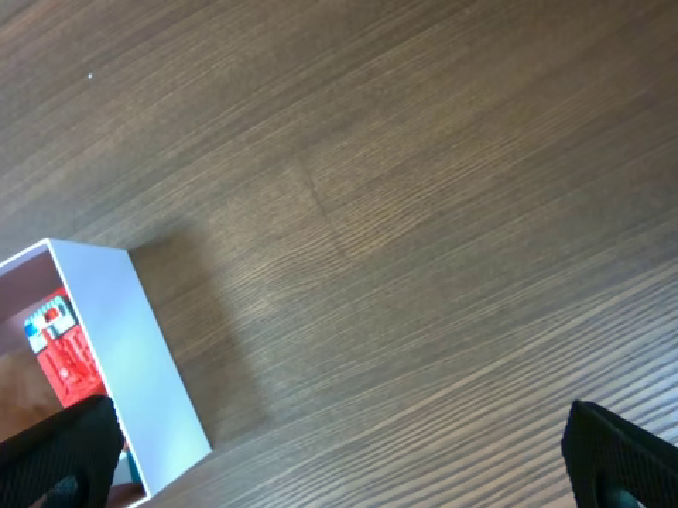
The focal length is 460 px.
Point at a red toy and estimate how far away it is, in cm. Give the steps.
Position in the image: (54, 332)
Edge pixels: (39, 360), (86, 340)
Apparent size = sqrt((86 - 39)^2 + (360 - 340)^2) = 51 px
True size: about 3.9 cm
Distance = focal length * true size / apparent size = 460 * 3.9 / 51 = 35.2 cm
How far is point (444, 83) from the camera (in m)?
0.375
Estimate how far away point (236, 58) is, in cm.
40.8
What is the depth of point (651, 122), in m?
0.345
